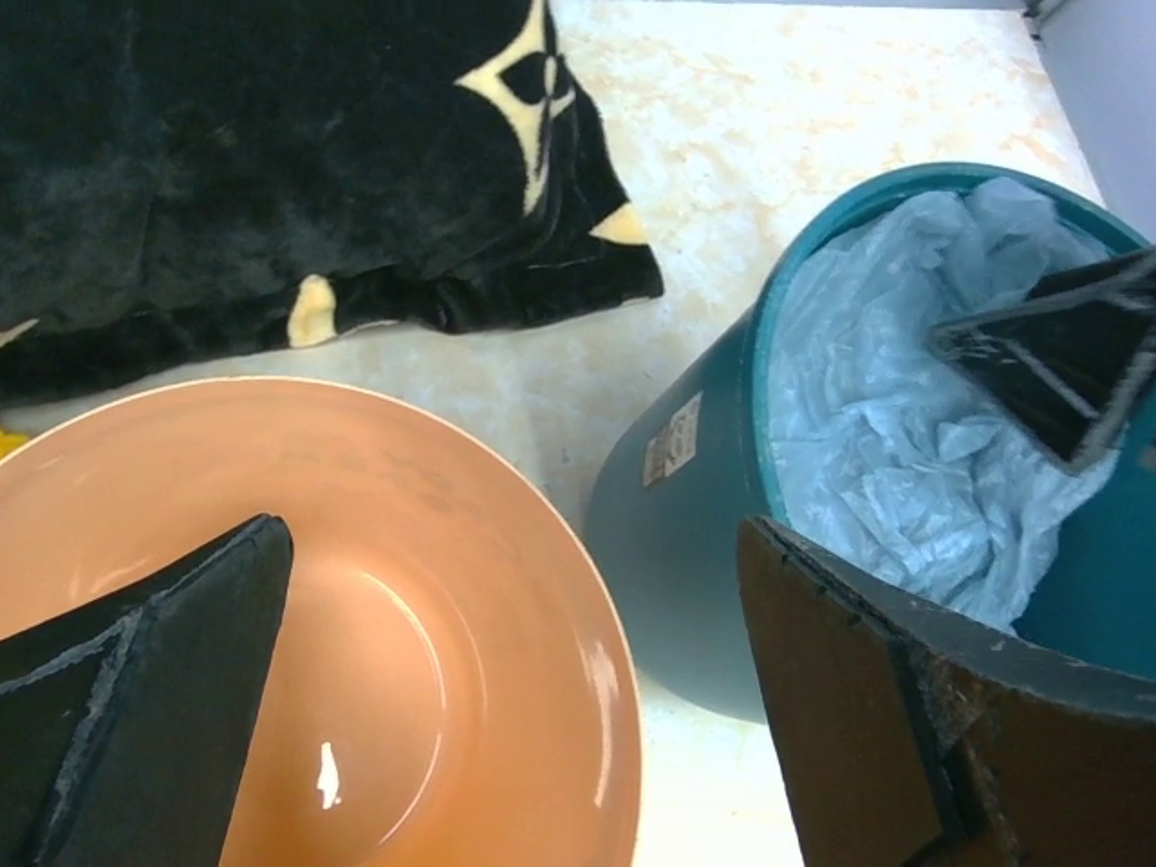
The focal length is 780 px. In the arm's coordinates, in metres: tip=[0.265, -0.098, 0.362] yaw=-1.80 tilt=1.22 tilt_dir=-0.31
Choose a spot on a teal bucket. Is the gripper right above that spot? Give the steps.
Teal bucket: pixel (1147, 600)
Spot straight below the gripper: (389, 658)
Offset right in the image ~ 0.315 m
Offset up in the image ~ 0.013 m
Image right, in the arm's axes = (cos(yaw), sin(yaw)) = (cos(-1.80), sin(-1.80)) = (-0.227, -0.974)
Image up, in the arm's axes = (-sin(yaw), cos(yaw)) = (0.974, -0.227)
Move = offset right * image right + offset up * image up = 0.315 * (-0.227, -0.974) + 0.013 * (0.974, -0.227) = (-0.059, -0.310) m
Goal = tip + move = (0.265, -0.098) + (-0.059, -0.310) = (0.206, -0.408) m
Length of the move = sqrt((-0.059)**2 + (-0.310)**2) = 0.316 m
Lined up (within 0.02 m)? 0.316 >= 0.02, so no
